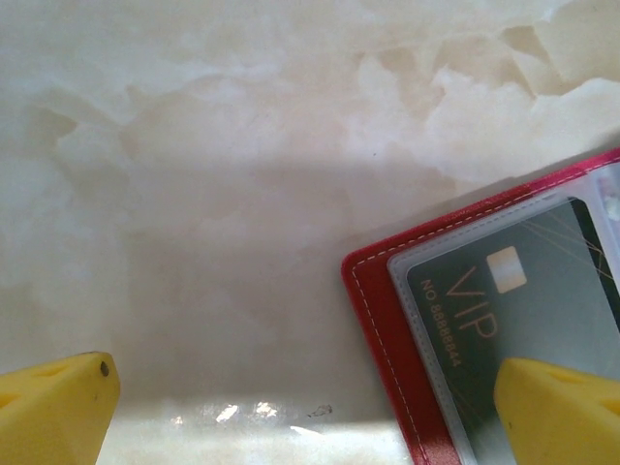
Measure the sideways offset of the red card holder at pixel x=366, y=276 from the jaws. Right 1.6 cm
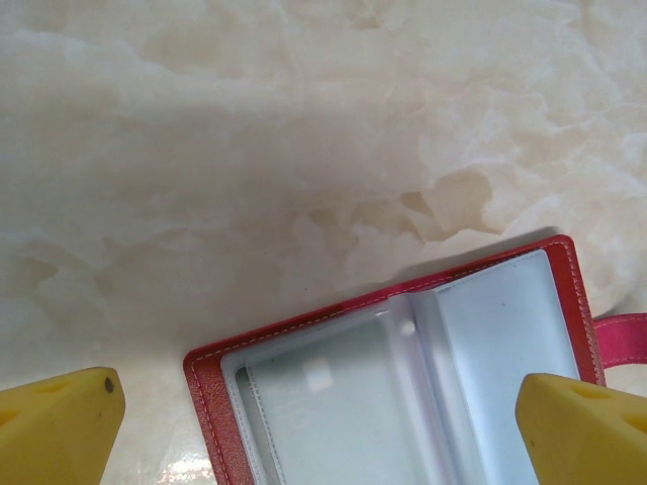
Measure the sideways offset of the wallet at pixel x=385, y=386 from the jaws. Right 2.5 cm
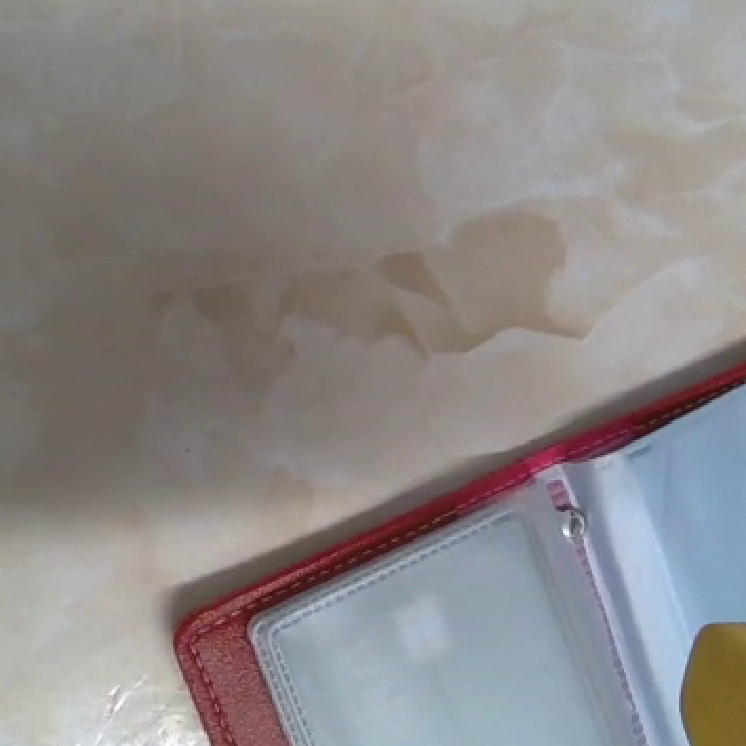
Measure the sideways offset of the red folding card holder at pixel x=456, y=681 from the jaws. Right 3.5 cm
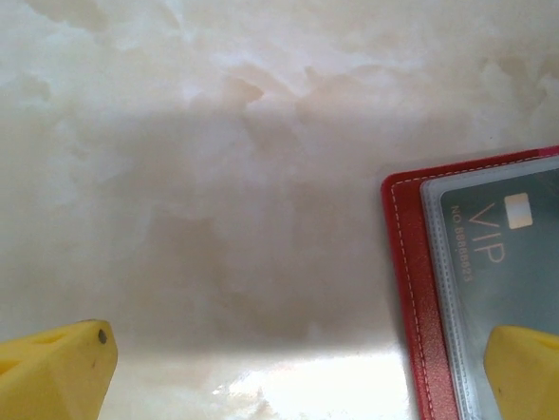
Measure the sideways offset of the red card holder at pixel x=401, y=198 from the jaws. Right 3.4 cm
